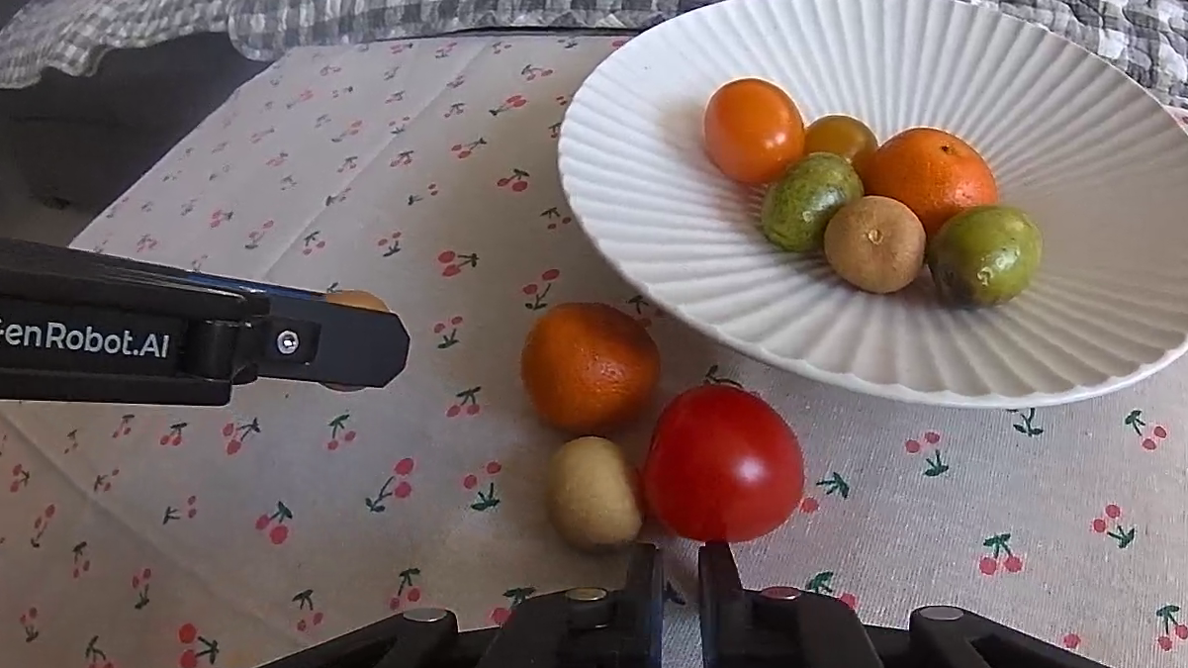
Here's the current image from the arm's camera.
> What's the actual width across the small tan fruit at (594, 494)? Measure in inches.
about 0.9 in
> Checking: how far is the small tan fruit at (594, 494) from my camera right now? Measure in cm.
about 17.3 cm
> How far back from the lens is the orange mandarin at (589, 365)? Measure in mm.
about 185 mm
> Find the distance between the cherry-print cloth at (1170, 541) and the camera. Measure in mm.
about 159 mm
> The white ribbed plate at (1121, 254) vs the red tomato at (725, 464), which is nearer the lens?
the red tomato
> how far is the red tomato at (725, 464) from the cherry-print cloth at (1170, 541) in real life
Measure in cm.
about 12.1 cm
